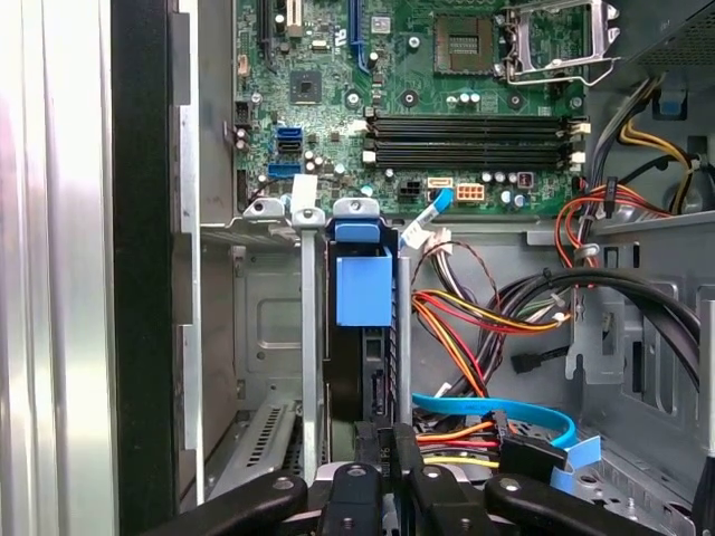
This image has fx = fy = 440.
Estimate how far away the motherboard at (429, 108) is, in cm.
30.9
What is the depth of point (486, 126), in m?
0.306
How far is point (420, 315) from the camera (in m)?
0.280
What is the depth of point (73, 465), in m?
0.321
